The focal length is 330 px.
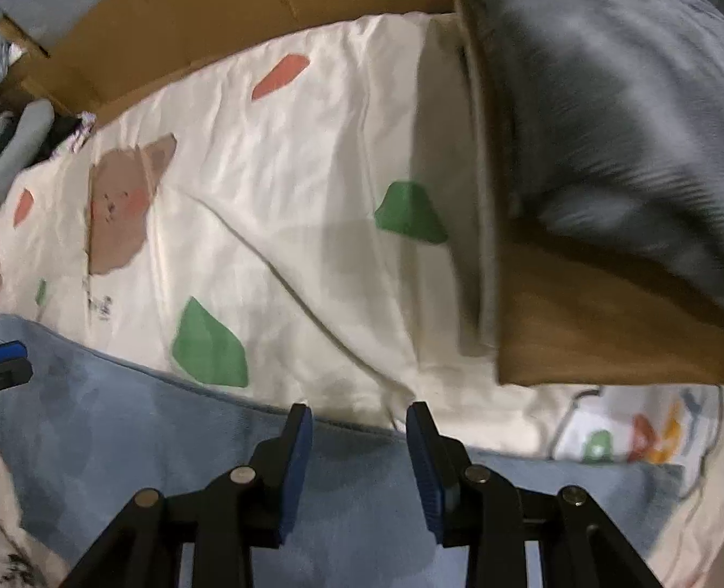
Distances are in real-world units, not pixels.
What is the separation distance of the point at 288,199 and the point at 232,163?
81mm

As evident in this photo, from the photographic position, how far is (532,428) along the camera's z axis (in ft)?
0.492

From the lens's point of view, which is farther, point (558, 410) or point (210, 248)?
point (210, 248)

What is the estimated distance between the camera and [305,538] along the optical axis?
0.156m

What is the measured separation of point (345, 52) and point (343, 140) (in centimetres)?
13.6

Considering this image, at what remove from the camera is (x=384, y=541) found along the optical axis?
0.147 meters

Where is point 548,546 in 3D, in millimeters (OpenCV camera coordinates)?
(49, 63, 56)

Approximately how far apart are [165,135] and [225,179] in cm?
15.5

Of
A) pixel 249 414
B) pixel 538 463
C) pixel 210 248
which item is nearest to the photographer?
pixel 538 463

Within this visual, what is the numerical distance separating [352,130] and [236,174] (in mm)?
101

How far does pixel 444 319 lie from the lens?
17.8 cm

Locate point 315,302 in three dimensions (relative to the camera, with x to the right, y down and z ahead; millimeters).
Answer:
(-28, 5, 199)

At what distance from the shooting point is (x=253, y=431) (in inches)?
7.14

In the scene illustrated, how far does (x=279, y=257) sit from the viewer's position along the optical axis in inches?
8.46

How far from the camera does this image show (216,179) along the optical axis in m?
0.256

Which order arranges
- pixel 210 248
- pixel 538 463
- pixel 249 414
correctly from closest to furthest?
pixel 538 463, pixel 249 414, pixel 210 248

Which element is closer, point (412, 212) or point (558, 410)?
point (558, 410)

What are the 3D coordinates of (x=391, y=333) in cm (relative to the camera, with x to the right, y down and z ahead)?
(1.7, 2.2, 18.3)

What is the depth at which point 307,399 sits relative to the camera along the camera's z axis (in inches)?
7.32

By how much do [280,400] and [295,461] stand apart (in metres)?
0.109

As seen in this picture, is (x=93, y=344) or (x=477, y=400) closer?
(x=477, y=400)

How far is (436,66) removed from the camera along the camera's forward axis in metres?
0.226

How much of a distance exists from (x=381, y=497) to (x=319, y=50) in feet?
1.308
